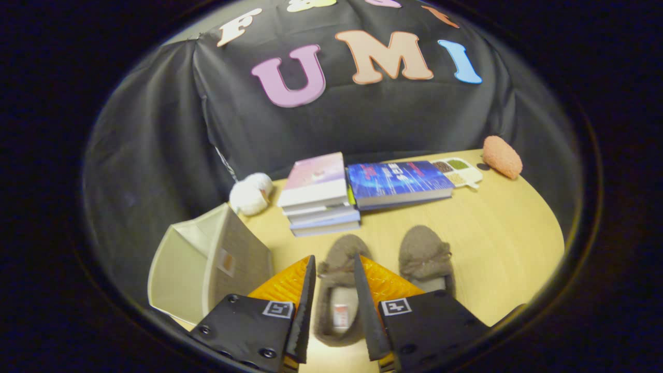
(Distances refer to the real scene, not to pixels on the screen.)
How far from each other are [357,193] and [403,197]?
0.106 metres

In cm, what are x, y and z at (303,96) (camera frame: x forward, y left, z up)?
(56.3, 12.9, 44.3)

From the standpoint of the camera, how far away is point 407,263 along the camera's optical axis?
20.8cm

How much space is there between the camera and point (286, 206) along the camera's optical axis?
351 millimetres

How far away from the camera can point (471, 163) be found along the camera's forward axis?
0.480 metres

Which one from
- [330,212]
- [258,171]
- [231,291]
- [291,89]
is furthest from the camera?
[258,171]

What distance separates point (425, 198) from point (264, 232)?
427 mm

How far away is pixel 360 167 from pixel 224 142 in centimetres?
67.9

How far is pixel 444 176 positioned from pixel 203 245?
2.095ft

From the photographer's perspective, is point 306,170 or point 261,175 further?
point 261,175

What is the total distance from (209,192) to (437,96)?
3.662ft

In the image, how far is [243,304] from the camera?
2.26 inches

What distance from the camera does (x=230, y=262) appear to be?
0.191m

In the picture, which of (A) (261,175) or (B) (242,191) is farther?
(A) (261,175)

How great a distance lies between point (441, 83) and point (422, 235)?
2.296 feet

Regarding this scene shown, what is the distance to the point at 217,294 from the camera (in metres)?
0.126

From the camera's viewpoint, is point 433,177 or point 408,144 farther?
point 408,144

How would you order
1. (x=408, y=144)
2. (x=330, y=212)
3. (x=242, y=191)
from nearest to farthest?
(x=330, y=212) < (x=242, y=191) < (x=408, y=144)

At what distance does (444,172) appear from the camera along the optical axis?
1.443 ft

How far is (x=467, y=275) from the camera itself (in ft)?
0.645

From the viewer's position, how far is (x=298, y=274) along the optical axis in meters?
0.105

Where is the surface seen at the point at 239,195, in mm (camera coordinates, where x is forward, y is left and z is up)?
(463, 299, -6)

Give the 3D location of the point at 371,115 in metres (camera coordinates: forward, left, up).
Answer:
(0.604, -0.142, 0.358)
